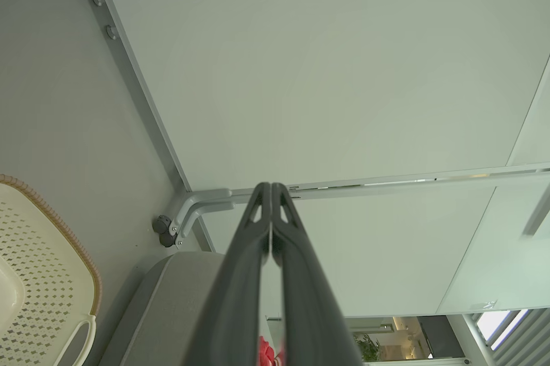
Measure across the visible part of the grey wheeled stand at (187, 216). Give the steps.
Real span ≈ 29.1 cm
Edges: (159, 236), (227, 189)
Apparent span = √((227 − 159)² + (236 − 189)²) = 83 px
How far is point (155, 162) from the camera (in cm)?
89.3
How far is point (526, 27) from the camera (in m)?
0.576
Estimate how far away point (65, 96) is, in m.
0.560
